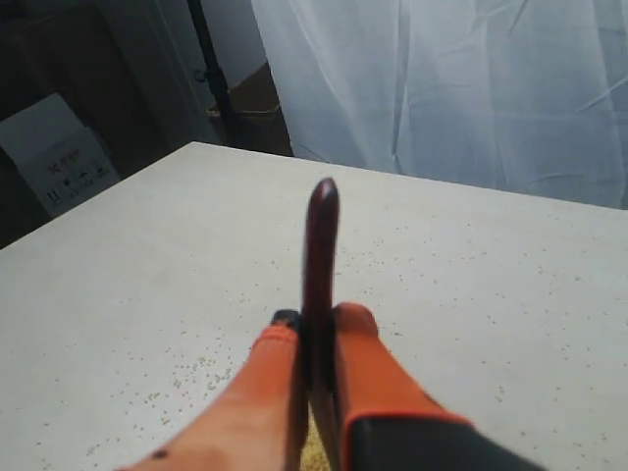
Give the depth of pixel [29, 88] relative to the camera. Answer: 135.9 centimetres
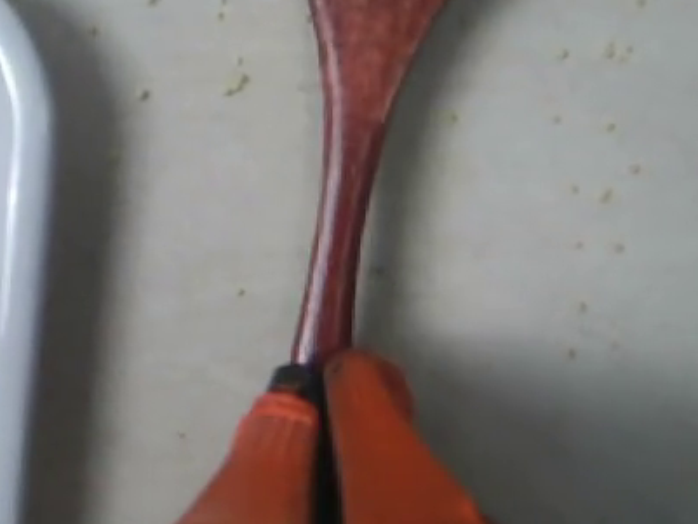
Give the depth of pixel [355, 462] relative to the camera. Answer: 9.1 centimetres
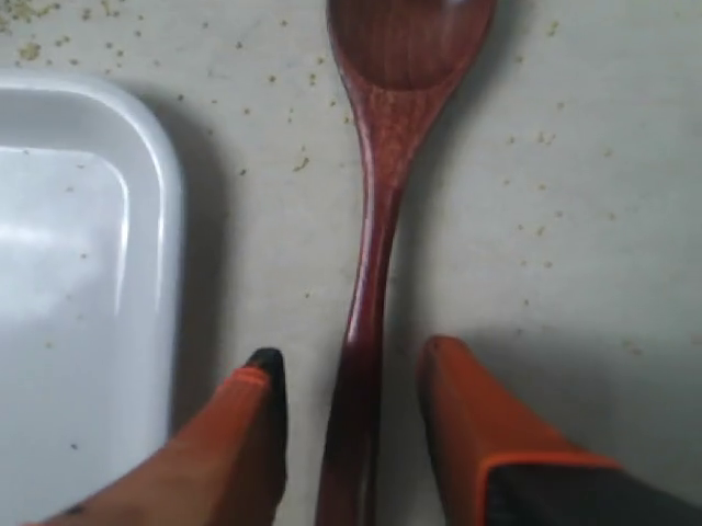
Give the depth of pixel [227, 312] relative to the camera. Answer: 13.9 centimetres
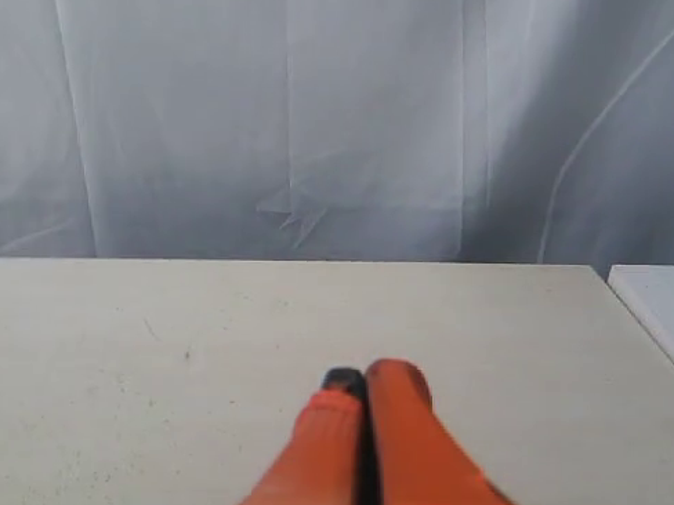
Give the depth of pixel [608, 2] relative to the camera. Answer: 74.2 centimetres
